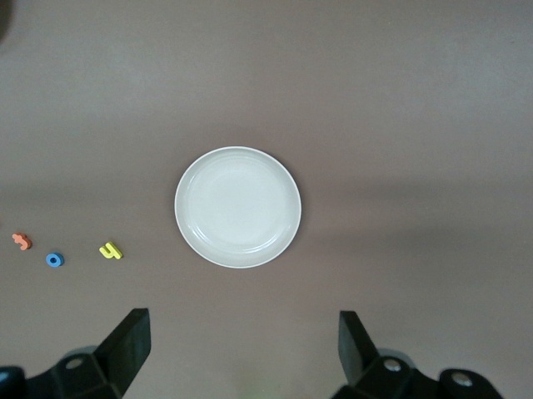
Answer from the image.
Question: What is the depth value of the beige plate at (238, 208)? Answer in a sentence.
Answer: The range from the camera to the beige plate at (238, 208) is 528 mm.

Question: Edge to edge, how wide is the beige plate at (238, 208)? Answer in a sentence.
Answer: The real width of the beige plate at (238, 208) is roughly 202 mm.

